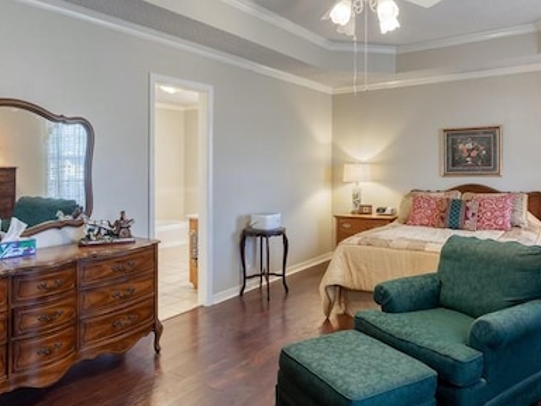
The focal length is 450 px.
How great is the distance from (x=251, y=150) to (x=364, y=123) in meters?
2.10

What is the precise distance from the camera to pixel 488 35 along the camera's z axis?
4931mm

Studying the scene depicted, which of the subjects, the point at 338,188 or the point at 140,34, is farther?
the point at 338,188

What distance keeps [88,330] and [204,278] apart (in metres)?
1.77

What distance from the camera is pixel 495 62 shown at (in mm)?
5105

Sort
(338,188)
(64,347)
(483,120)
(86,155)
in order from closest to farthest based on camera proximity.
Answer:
(64,347), (86,155), (483,120), (338,188)

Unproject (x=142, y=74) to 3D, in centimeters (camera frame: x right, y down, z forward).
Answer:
(-110, -112, 397)

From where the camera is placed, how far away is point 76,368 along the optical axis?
3229 millimetres

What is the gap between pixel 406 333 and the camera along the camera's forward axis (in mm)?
2407

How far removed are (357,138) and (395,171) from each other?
30.0 inches

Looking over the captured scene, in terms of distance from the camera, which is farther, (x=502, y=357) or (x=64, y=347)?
(x=64, y=347)

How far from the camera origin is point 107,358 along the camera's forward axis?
3.40 m

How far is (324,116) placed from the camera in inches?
258

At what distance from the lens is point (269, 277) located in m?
5.49

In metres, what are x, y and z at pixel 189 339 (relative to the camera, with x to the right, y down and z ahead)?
(-0.67, 1.13, 3.73)

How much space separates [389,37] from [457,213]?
2.19 metres

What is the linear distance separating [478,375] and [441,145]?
420 cm

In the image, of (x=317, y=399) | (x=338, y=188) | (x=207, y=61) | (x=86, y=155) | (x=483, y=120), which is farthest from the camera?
(x=338, y=188)

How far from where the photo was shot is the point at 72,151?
3.46 m

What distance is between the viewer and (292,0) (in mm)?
4022

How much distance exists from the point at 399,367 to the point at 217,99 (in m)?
3.41

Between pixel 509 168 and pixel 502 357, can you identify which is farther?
pixel 509 168

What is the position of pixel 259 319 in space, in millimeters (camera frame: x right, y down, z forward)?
(-92, 1090, 4177)
